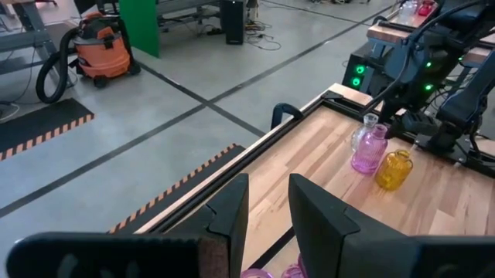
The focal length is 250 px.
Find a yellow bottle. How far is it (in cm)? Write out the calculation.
Position in the image: (396, 167)
Edge pixels: (382, 187), (406, 150)
Size in the image = √((406 - 382)² + (187 - 150)²) = 44 px
True size ≈ 10.3 cm
Distance from the camera = focal length · true size / size in the image = 250 · 10.3 / 44 = 58.5 cm
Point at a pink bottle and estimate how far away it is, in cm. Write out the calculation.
Position in the image: (373, 143)
Edge pixels: (360, 171), (383, 125)
Size in the image = √((383 - 360)² + (171 - 125)²) = 51 px
True size ≈ 13.0 cm
Distance from the camera = focal length · true size / size in the image = 250 · 13.0 / 51 = 63.7 cm
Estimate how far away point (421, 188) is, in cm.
61.2
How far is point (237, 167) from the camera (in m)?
0.64
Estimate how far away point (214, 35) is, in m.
3.88
